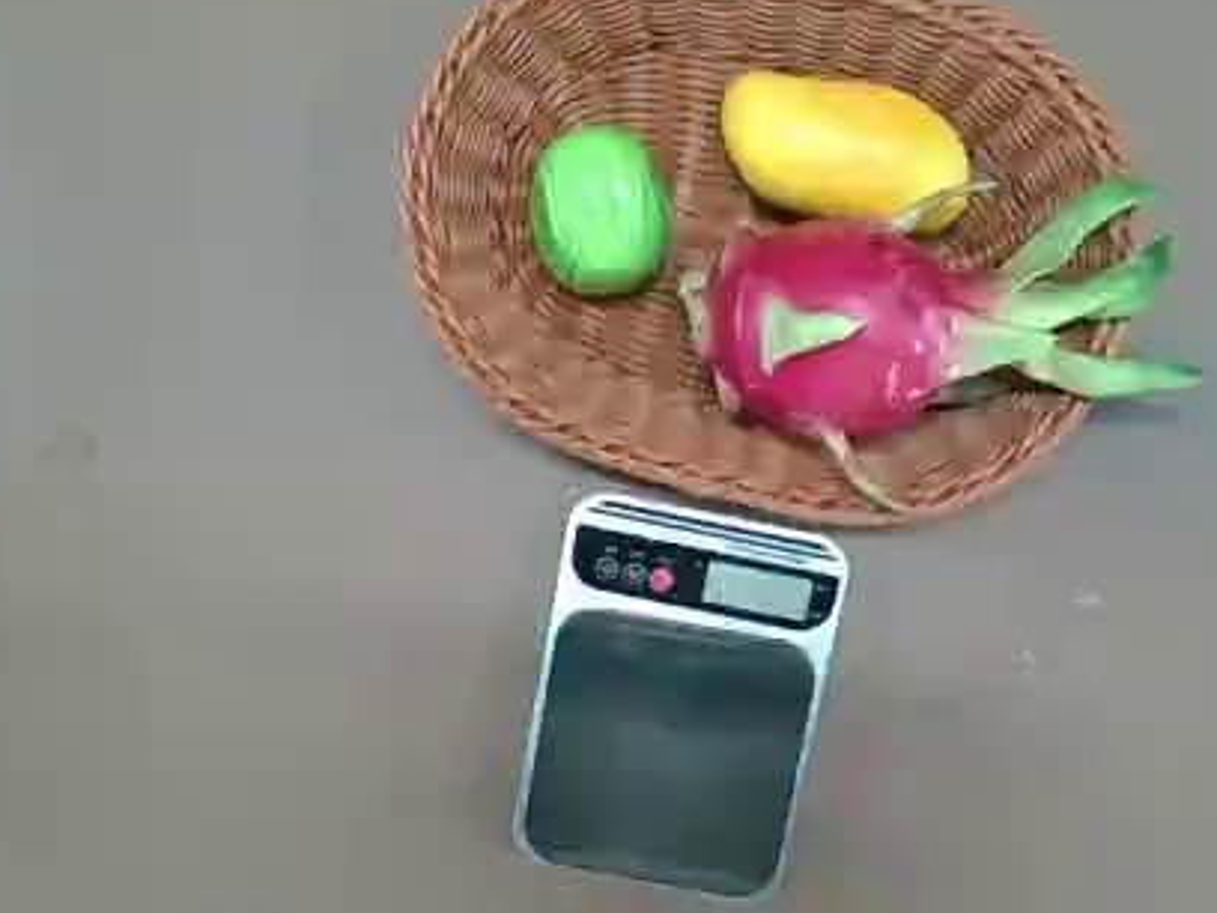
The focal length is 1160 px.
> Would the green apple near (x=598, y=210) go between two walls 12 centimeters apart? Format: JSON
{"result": true}
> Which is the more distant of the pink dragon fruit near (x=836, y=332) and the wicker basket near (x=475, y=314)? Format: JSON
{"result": "wicker basket"}
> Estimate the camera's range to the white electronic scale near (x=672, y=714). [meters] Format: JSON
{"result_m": 0.612}
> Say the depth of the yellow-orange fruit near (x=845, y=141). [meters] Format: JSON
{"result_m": 0.524}
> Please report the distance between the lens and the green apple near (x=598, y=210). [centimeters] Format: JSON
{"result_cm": 52.0}
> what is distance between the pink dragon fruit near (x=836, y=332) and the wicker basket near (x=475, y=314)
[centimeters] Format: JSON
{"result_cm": 19.1}
